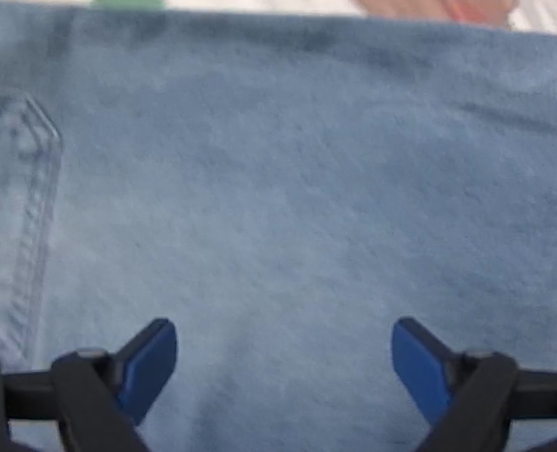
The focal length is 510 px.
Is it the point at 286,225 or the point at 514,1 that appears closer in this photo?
the point at 286,225

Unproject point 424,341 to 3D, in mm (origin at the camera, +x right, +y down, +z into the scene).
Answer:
(36, 29, 118)

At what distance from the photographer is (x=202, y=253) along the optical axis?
211mm

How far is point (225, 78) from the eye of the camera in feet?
0.753

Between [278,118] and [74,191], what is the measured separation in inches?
3.91

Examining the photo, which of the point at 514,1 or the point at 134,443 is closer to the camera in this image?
the point at 134,443

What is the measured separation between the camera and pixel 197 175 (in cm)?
21.9

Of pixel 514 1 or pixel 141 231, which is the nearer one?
pixel 141 231

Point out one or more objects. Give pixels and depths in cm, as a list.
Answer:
- light blue jeans [322,194]: 23.0 cm

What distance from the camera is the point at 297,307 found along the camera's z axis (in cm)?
21.6

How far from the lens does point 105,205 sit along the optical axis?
0.669 feet

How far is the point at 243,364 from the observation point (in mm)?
205

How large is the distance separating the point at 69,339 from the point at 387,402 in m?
0.140

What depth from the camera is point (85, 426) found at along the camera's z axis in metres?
0.068

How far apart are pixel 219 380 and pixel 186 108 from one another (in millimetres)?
122

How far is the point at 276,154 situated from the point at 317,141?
21 mm

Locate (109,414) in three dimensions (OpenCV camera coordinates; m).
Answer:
(-0.027, 0.030, 0.073)

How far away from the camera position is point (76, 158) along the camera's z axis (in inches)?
8.02
